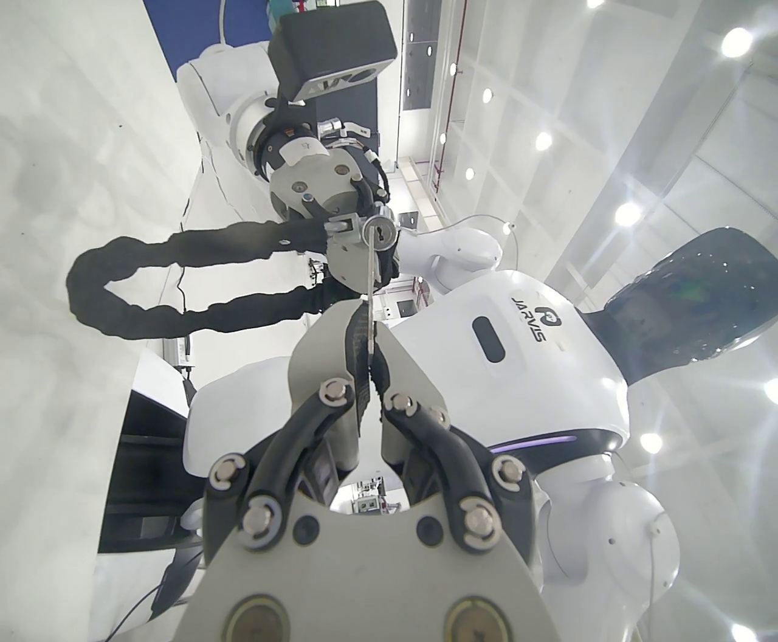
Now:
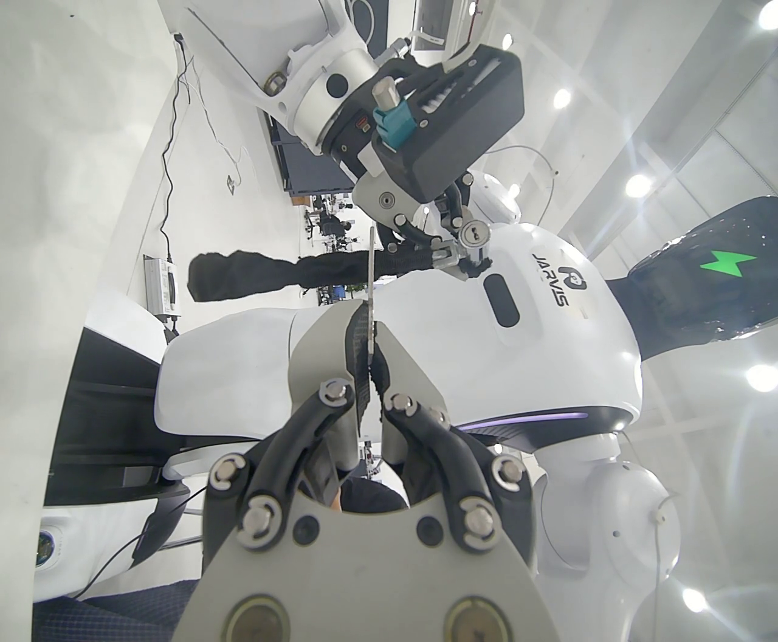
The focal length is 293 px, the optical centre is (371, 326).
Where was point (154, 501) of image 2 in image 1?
[172, 551]
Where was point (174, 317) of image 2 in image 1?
[188, 368]
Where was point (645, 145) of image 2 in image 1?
[629, 176]
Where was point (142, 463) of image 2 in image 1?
[161, 513]
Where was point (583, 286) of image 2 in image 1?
[558, 322]
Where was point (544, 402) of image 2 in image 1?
[535, 428]
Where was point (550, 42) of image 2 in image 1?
[527, 92]
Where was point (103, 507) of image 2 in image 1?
[126, 556]
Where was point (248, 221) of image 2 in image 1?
[257, 273]
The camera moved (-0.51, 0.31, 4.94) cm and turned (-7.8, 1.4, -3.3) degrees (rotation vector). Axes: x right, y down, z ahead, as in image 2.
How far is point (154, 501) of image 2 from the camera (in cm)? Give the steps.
Match in image 1: (172, 551)
Lens distortion: too large to triangulate
Depth by eye ≈ 63.0 cm
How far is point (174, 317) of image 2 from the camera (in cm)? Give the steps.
Match in image 1: (188, 368)
Lens distortion: small
With the camera's turn undone = (188, 368) rotated by (7.8, -1.4, 3.3) degrees = (178, 317)
Shift in x = 178 − 174 = 4 px, too small to triangulate
Depth by eye ≈ 131.2 cm
